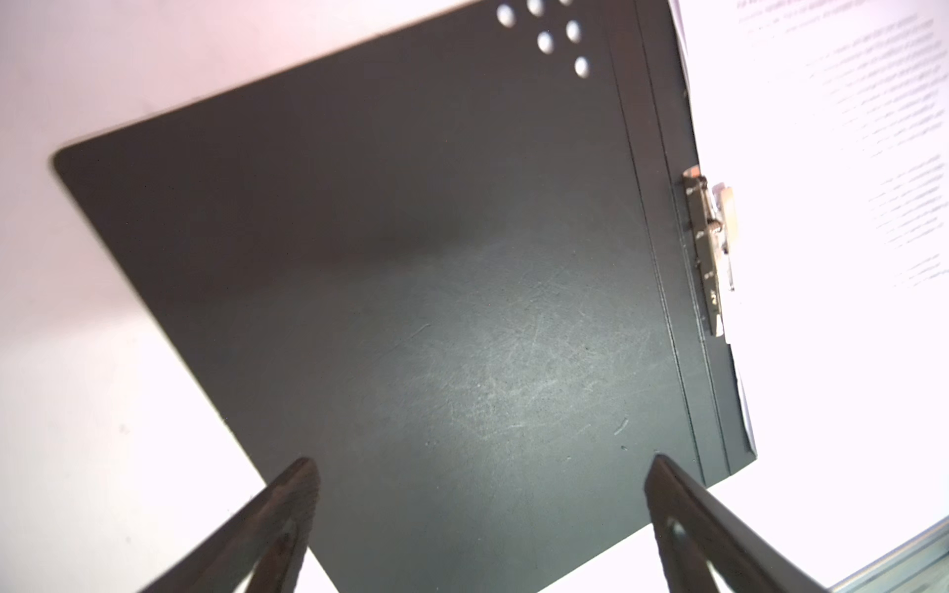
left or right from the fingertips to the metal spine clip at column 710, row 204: right
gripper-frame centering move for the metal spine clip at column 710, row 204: right: 13 centimeters and up: 5 centimeters
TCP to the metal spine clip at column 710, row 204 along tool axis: 12 centimeters
